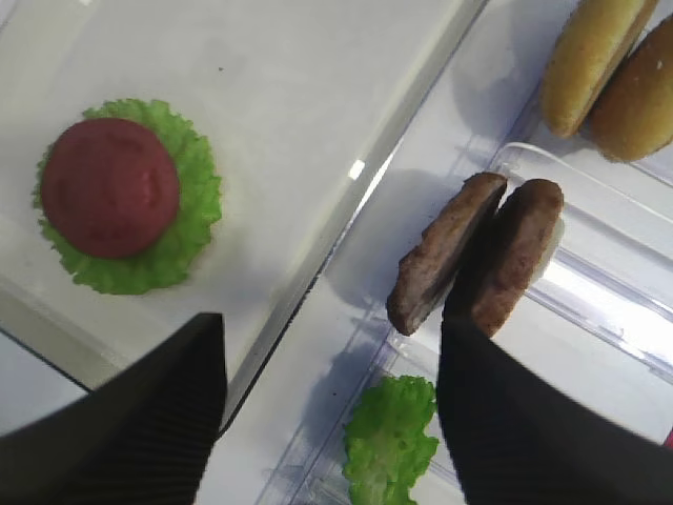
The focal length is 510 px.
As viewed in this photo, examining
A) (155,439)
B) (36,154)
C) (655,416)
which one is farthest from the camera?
(36,154)

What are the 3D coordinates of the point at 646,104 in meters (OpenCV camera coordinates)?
(0.135, -0.058, 0.227)

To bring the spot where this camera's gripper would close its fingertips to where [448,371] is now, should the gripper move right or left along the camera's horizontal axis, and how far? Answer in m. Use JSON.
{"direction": "right", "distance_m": 0.025}

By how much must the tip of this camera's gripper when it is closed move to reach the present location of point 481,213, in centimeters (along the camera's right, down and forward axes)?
(6.2, -3.5, 10.2)

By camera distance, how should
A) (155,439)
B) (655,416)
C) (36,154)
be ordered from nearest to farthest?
(155,439), (655,416), (36,154)

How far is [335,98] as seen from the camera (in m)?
0.320

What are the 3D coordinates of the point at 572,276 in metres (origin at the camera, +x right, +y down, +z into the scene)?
(0.136, 0.023, 0.303)

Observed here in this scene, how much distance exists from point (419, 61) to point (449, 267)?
0.496ft

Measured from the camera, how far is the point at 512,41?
312mm

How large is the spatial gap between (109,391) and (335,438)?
25.1 centimetres

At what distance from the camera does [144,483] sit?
7.5 cm

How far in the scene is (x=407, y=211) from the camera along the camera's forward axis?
313 millimetres

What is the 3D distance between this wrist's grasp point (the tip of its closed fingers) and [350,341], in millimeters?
194

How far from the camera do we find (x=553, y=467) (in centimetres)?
6.5

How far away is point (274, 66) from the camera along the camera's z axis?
325 mm

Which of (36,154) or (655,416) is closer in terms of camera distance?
(655,416)

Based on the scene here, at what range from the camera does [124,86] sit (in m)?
0.335

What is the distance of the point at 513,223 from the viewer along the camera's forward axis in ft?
0.736

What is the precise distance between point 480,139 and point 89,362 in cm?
27.8

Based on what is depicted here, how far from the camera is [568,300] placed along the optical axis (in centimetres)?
30.2

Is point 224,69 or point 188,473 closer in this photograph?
point 188,473

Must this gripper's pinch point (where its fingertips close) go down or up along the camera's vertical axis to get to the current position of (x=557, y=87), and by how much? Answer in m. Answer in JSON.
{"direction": "up", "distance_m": 0.094}

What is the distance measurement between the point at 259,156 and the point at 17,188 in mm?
162

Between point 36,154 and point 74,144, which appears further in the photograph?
point 36,154

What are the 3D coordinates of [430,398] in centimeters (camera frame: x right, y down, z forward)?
(4.2, 7.5, 23.8)

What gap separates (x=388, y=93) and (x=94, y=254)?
200 millimetres

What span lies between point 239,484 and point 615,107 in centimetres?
29.3
